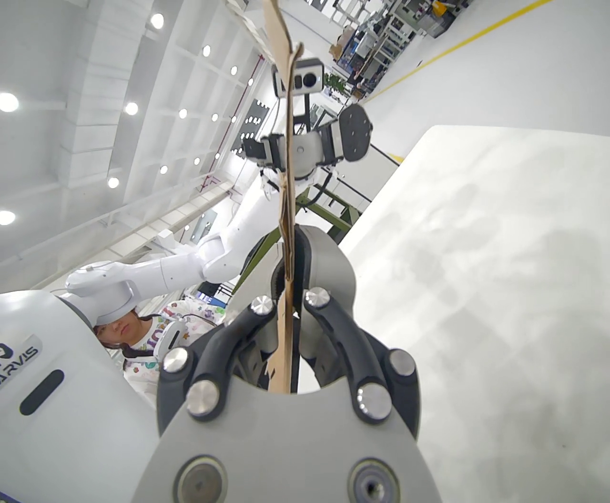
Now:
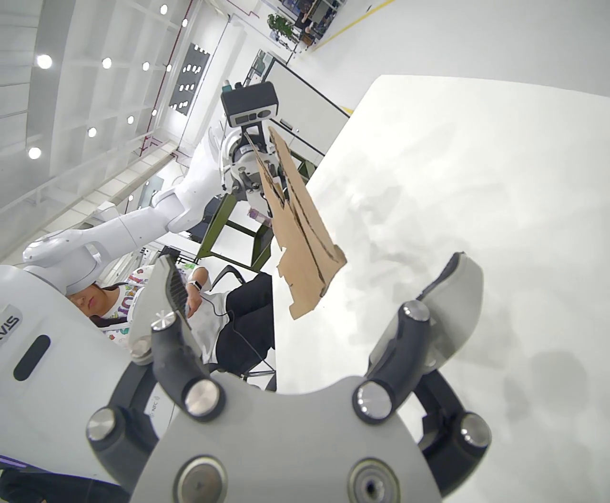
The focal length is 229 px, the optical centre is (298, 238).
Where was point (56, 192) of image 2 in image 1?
[126, 217]
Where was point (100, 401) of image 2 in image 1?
[101, 447]
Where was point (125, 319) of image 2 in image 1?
[151, 352]
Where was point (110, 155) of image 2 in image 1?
[176, 190]
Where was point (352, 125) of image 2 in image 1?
[400, 175]
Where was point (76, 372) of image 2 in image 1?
[82, 414]
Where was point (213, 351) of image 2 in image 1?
hidden
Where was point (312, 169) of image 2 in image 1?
[356, 215]
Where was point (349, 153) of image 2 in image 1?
[395, 205]
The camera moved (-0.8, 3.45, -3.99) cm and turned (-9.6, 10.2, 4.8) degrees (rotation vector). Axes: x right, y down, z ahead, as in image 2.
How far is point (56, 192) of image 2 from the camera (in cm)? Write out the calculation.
Match in image 1: (126, 217)
Lens distortion: too large to triangulate
Estimated depth: about 433.0 cm
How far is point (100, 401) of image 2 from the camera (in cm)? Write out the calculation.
Match in image 1: (101, 447)
Lens distortion: too large to triangulate
Estimated depth: about 34.7 cm
